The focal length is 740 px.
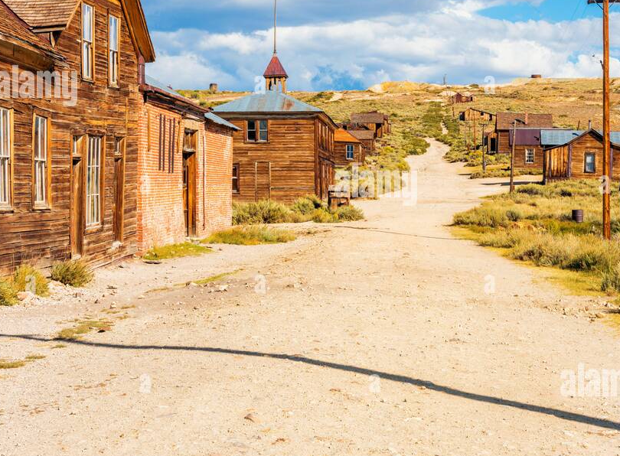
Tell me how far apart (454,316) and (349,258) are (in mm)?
7129

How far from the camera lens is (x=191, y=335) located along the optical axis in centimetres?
982

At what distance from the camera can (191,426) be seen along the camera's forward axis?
20.0 ft

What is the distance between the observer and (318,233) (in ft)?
87.7

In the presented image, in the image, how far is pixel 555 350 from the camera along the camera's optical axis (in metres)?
9.60

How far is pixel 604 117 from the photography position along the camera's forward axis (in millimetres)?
21356

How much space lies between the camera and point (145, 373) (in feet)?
25.7

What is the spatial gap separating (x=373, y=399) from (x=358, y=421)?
2.38 ft

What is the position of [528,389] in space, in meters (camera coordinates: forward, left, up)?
(7.67, -2.30, -1.70)

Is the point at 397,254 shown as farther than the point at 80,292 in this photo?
Yes

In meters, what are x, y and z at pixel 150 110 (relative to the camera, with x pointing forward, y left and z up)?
(19.54, 4.08, 3.03)

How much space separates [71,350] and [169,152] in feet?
42.1

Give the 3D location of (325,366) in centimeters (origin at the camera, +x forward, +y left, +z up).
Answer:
(818, -18, -152)

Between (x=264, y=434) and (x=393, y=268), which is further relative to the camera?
(x=393, y=268)

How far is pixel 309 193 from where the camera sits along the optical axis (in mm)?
36128

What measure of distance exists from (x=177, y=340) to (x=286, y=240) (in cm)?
1532

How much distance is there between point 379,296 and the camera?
13.2 m

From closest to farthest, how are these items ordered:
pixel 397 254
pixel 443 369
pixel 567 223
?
pixel 443 369 → pixel 397 254 → pixel 567 223

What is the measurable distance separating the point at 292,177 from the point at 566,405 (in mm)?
29416

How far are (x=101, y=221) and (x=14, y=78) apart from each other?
4.45m

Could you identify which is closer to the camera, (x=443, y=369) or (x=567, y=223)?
(x=443, y=369)

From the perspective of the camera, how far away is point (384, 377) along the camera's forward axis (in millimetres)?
7832

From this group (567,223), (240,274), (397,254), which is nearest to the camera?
(240,274)
